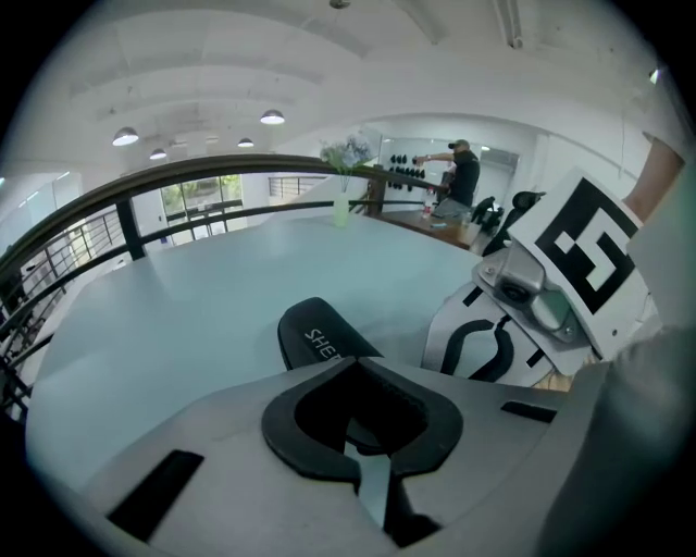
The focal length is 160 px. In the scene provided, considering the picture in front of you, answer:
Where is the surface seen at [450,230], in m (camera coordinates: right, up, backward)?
(0.587, 0.283, -0.893)

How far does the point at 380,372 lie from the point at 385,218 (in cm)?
98.3

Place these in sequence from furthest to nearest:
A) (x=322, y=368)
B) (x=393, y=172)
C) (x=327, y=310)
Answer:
1. (x=393, y=172)
2. (x=327, y=310)
3. (x=322, y=368)

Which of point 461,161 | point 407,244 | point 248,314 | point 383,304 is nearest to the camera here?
point 248,314

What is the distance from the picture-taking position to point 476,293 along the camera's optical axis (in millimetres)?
110

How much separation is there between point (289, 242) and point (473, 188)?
6.797 feet

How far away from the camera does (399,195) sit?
4117mm

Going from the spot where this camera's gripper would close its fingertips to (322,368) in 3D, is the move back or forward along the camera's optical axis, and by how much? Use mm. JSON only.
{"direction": "back", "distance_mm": 22}

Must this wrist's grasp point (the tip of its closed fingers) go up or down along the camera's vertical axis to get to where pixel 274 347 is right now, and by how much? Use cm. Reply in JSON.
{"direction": "down", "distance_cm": 2.8}

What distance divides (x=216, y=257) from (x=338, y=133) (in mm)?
4458

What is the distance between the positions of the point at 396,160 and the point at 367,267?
17.474 feet

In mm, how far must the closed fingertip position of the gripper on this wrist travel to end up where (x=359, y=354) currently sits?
17

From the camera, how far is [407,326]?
0.216 m

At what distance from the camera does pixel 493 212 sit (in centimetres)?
341.8

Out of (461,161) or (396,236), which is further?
(461,161)

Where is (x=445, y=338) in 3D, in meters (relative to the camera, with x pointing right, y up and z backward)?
(0.073, -0.050, -0.117)

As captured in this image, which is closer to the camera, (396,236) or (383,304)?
(383,304)

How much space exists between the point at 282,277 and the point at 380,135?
535.3 cm

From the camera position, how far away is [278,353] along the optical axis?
0.538 ft

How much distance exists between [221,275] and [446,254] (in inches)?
23.00

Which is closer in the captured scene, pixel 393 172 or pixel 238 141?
pixel 393 172

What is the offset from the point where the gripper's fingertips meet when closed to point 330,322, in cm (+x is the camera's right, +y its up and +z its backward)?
(-2.9, 1.3, -3.1)

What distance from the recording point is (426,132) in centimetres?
309.7

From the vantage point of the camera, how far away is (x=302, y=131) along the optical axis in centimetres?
371.7

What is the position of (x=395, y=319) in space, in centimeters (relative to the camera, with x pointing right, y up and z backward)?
(6.0, -6.1, -22.7)

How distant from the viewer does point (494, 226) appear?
3586mm

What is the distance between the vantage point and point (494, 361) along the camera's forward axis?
9.3 centimetres
